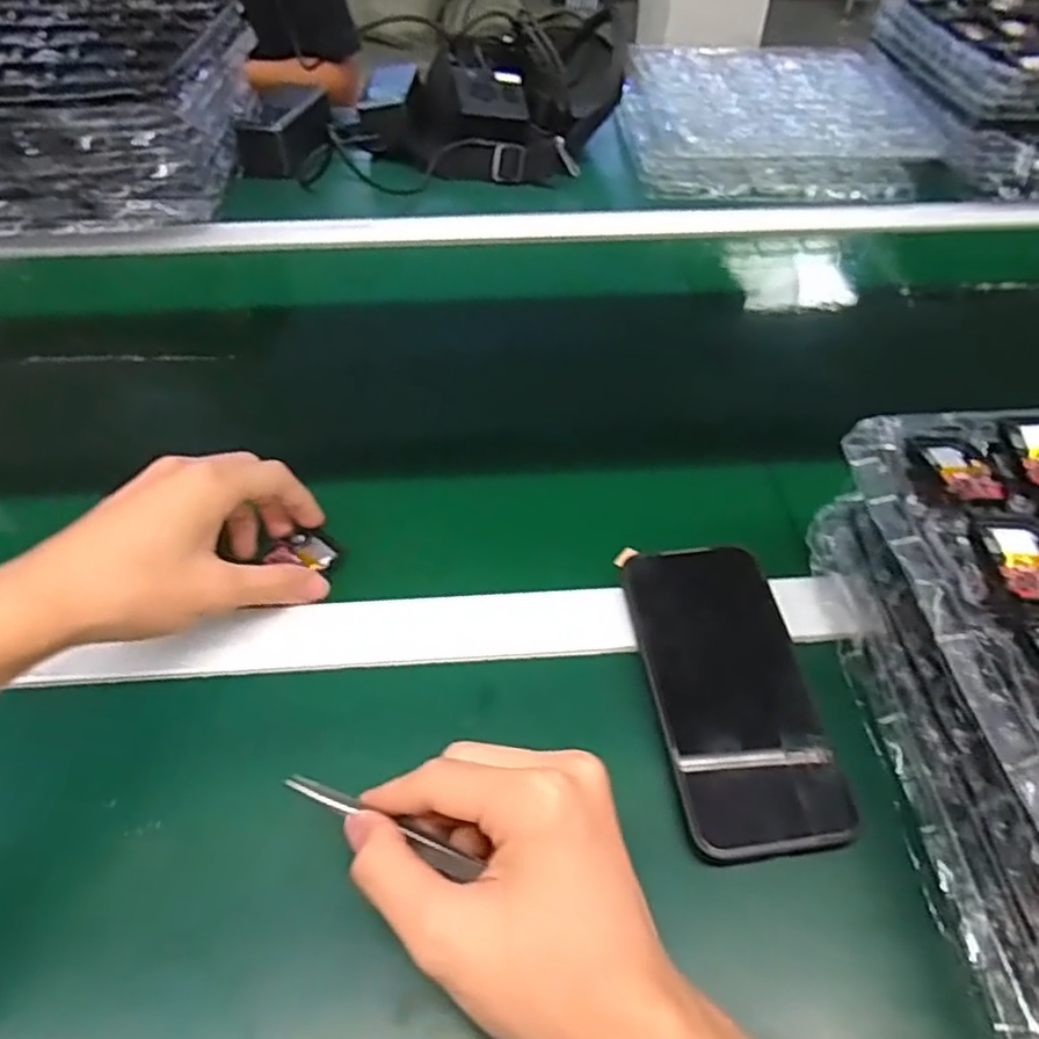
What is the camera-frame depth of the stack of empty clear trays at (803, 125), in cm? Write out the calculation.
Opposite edges: (617, 125), (937, 125)
Real size parallel to the image plane ≈ 35.4 cm
Size in the image = 937 - 617 = 320 px
Focal length ≈ 750 px
Depth = focal length × real size / size in the image = 750 × 35.4 / 320 = 83.0 cm
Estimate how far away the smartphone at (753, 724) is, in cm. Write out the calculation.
Opposite edges: (697, 549), (781, 855)
Real size parallel to the image plane ≈ 15.8 cm
Size in the image = √((781 - 697)² + (855 - 549)²) = 317 px
Depth = focal length × real size / size in the image = 750 × 15.8 / 317 = 37.4 cm
